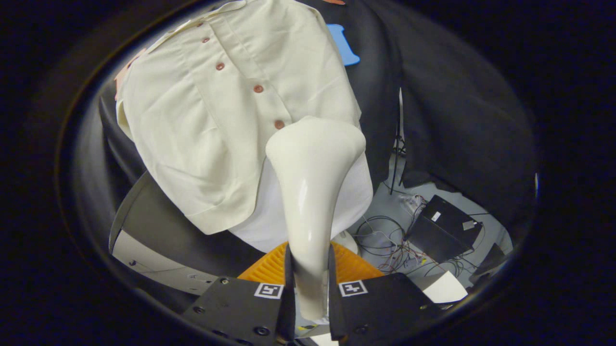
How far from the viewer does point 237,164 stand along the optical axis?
229 mm

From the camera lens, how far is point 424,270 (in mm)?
678

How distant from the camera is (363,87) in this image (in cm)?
56.3

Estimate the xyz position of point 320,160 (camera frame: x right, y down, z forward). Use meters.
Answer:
(0.007, -0.017, 0.123)

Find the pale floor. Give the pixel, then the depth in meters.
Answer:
[390, 206], 1.114 meters

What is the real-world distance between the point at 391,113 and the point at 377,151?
27.8 cm

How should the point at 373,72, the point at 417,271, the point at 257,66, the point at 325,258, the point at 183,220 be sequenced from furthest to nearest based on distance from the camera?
the point at 417,271 → the point at 373,72 → the point at 183,220 → the point at 257,66 → the point at 325,258

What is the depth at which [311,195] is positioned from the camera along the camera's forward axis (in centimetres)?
11.9

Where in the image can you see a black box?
(442, 228)

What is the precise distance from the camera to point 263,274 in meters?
0.083

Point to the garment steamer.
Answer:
[310,192]

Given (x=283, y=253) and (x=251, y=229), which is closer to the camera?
(x=283, y=253)

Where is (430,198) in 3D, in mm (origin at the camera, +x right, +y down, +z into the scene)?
(972, 177, 1011)

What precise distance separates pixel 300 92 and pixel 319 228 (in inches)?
8.43

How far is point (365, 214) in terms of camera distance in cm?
113.4

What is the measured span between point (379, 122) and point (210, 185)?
812mm

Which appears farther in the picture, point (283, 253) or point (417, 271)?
point (417, 271)

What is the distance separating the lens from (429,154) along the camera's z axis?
904 mm

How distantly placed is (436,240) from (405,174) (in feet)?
2.317

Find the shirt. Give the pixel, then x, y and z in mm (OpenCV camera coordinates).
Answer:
(231,120), at (-116, -98, 192)

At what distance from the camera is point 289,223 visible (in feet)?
0.402
